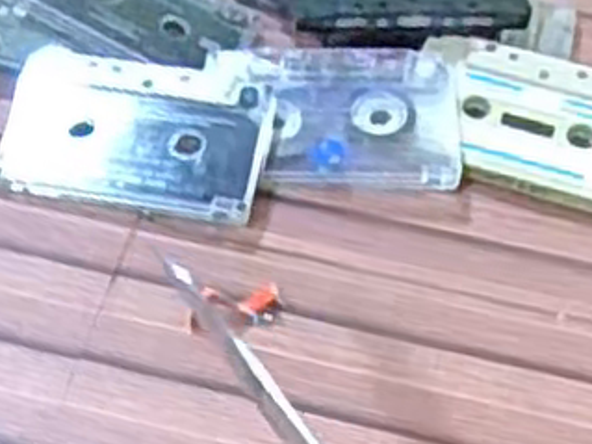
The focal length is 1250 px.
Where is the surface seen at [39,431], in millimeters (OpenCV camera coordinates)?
(-82, 67, 393)

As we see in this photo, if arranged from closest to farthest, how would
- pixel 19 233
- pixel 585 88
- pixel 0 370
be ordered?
pixel 0 370
pixel 19 233
pixel 585 88

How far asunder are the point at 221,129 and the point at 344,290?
0.269ft

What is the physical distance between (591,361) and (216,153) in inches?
6.12

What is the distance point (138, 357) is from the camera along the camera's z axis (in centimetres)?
42.2

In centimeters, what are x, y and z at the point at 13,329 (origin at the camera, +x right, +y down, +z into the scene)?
(-9.7, 3.7, 42.3)

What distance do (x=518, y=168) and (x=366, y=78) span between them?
70 millimetres

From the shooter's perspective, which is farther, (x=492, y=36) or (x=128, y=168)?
(x=492, y=36)

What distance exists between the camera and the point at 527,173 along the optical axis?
1.655 feet

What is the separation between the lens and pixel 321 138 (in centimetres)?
49.8

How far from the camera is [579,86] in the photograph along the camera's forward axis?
0.526 metres

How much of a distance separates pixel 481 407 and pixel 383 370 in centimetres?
3.5

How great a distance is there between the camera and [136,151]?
0.478 meters

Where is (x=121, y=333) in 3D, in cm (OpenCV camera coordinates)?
(-6.0, 3.8, 42.8)

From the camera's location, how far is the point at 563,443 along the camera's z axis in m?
0.417

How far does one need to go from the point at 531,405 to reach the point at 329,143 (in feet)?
0.436

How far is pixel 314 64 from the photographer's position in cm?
52.0

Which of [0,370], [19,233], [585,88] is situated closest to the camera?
[0,370]

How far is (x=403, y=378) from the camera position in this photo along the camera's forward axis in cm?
43.1

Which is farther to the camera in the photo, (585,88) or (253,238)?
(585,88)

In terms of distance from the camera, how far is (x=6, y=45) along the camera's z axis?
20.52 inches

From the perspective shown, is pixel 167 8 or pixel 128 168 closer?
pixel 128 168

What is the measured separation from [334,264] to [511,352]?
0.070 metres
